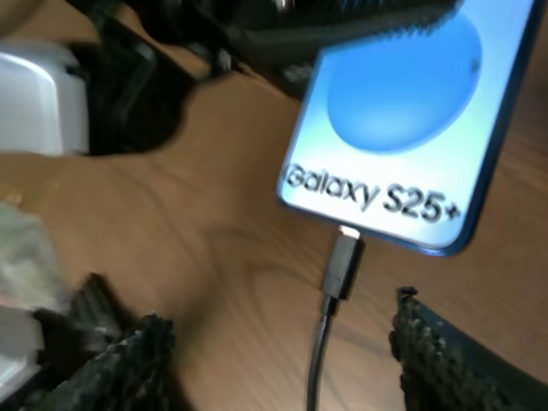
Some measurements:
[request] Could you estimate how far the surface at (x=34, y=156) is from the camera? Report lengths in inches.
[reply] approx. 31.0 inches
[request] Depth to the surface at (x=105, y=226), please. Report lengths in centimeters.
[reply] approx. 64.2 centimeters
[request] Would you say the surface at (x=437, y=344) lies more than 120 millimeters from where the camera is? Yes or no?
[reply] no
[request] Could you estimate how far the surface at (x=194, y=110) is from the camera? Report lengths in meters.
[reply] approx. 0.660 meters
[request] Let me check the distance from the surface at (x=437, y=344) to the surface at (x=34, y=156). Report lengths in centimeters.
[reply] approx. 91.2 centimeters
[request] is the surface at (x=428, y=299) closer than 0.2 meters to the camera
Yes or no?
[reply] no
